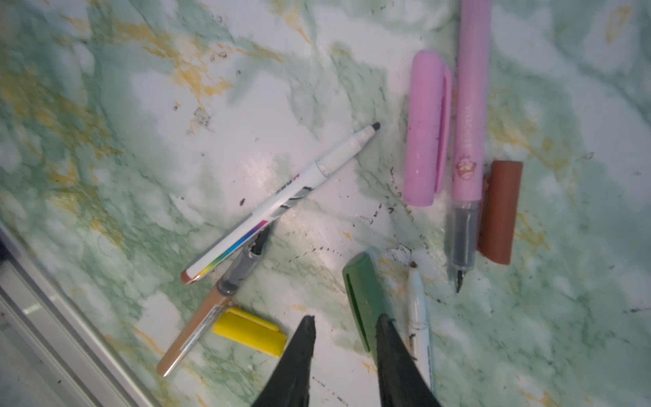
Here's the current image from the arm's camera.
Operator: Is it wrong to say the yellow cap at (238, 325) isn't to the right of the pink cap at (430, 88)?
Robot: no
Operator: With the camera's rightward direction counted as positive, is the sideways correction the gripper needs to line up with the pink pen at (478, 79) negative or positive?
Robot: positive
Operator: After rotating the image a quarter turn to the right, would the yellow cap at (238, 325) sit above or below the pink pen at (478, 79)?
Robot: above
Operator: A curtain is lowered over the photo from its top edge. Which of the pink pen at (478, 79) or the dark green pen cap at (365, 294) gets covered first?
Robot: the pink pen
